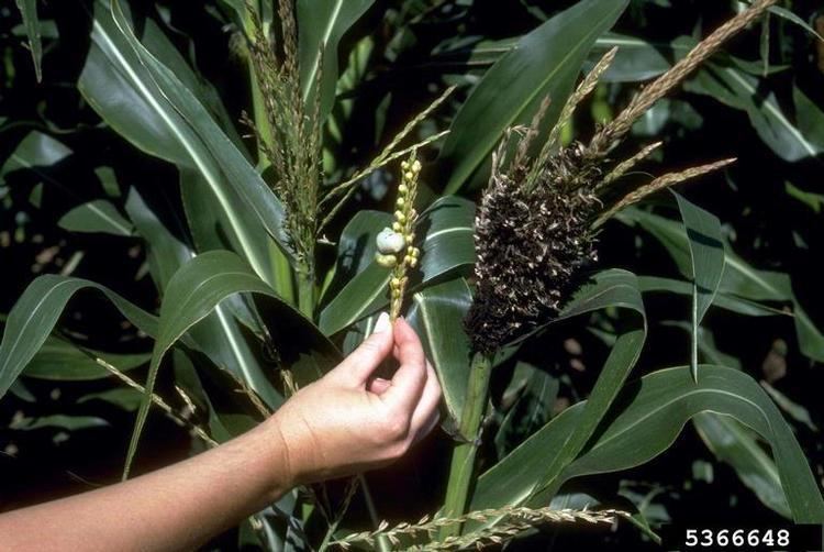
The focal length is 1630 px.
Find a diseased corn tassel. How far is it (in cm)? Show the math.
Location: (530, 249)
Edges: (486, 352), (571, 147)
Apparent span = √((571 − 486)² + (352 − 147)²) = 222 px
True span ≈ 16.5 cm
Distance from the camera = focal length × true span ÷ apparent span = 1630 × 16.5 ÷ 222 = 121.1 cm
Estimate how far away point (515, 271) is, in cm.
121.5
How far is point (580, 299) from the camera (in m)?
1.307
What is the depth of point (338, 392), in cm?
118.8
